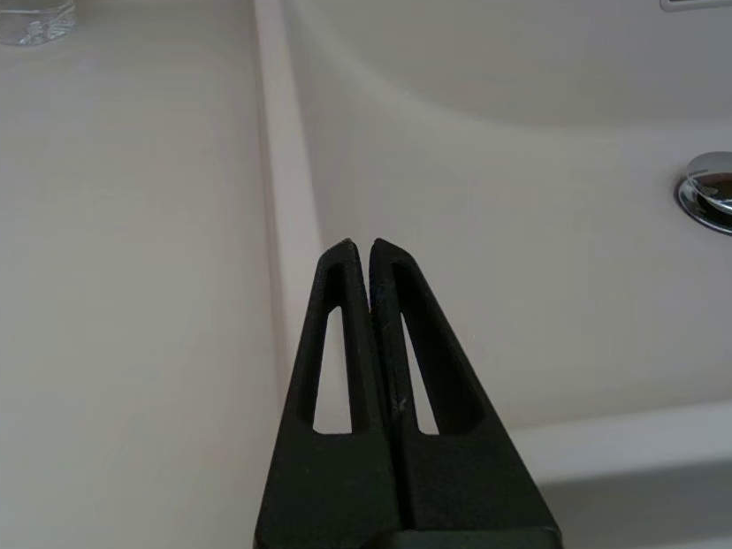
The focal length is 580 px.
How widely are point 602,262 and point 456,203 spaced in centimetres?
9.5

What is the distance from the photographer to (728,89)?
442 millimetres

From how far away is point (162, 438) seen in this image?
0.217m

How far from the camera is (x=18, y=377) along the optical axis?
0.231 metres

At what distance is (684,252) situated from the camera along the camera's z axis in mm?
371

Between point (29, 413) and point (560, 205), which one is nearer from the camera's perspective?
point (29, 413)

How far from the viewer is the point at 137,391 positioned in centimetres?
22.9

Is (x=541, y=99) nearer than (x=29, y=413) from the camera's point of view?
No

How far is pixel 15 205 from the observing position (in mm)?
301

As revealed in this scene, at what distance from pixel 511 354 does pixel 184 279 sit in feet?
0.572

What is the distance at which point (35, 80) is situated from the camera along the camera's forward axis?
0.387 m

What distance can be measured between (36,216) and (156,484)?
0.576 ft

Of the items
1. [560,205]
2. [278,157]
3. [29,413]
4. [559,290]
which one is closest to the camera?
[278,157]

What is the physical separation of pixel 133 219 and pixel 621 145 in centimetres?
35.2

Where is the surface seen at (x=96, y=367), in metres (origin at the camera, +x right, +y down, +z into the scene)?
(-0.117, 0.040, 0.236)

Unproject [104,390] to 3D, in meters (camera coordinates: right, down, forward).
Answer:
(-0.110, 0.049, 0.229)

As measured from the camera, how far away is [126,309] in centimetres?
25.7

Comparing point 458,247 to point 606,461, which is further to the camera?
point 458,247

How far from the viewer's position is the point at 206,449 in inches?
8.45

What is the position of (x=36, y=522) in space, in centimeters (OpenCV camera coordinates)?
(-11.9, 9.0, 19.2)

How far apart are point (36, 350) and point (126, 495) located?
8.5cm

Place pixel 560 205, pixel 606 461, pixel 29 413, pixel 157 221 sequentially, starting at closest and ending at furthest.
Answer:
1. pixel 606 461
2. pixel 29 413
3. pixel 157 221
4. pixel 560 205

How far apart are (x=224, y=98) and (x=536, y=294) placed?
9.21 inches
